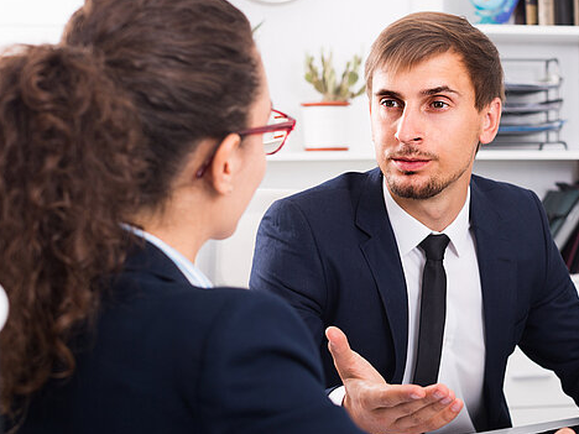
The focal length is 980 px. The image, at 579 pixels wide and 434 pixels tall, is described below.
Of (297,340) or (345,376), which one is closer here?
(297,340)

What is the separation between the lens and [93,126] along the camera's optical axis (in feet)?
2.64

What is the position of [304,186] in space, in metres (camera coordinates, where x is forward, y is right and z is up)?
(3.12, 0.05, 0.10)

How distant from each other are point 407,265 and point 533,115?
1.51 metres

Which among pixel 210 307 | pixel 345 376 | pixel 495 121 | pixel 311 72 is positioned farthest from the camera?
pixel 311 72

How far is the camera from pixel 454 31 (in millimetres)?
1878

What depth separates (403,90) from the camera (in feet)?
6.02

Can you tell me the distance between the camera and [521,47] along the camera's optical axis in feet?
10.4

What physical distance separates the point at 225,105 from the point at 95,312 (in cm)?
24

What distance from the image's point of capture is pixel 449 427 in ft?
5.34

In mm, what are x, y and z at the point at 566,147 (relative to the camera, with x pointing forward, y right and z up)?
(3100, 893, 225)

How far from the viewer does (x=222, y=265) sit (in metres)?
2.16

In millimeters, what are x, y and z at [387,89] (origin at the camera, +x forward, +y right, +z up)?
(1845, 186, 242)

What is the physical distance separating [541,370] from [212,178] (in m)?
2.21

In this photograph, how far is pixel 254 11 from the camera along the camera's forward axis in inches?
123

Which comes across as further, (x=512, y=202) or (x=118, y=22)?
(x=512, y=202)

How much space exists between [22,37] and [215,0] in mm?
1941

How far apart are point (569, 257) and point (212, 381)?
2443 millimetres

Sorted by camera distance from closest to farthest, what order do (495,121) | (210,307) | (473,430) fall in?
(210,307), (473,430), (495,121)

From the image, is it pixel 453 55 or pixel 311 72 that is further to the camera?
pixel 311 72

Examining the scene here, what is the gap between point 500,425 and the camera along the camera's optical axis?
172 centimetres

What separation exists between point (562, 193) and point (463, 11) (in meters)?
0.67

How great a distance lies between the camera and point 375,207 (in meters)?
1.78
